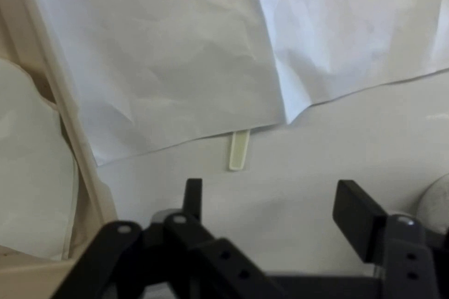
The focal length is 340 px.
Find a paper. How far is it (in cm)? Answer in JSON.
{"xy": [184, 73], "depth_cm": 18.3}
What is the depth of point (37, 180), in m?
0.205
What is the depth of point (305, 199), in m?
0.222
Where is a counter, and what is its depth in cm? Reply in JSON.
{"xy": [293, 163], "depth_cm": 21.1}
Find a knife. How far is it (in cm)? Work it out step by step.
Location: (239, 152)
Edges: (235, 171), (241, 130)
Size in pixels = √((241 - 235)² + (171 - 130)²) = 41 px
Real size ≈ 2.6 cm
Distance = focal length × real size / size in pixels = 340 × 2.6 / 41 = 21.6 cm
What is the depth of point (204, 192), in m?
0.220
